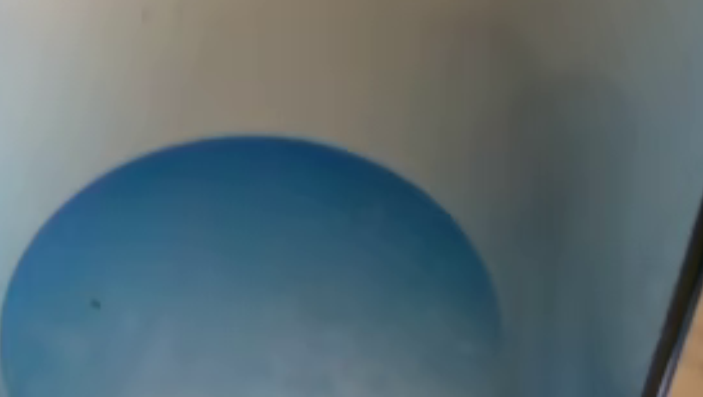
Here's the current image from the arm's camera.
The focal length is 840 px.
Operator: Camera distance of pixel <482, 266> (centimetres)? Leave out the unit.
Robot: 7.6
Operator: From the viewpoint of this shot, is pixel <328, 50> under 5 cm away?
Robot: no
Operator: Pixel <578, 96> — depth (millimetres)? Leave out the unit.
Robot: 71
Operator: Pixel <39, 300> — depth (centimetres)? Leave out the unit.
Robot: 7.1
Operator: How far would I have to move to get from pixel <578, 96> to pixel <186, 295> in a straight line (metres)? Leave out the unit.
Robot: 0.037
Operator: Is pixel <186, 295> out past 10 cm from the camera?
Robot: no
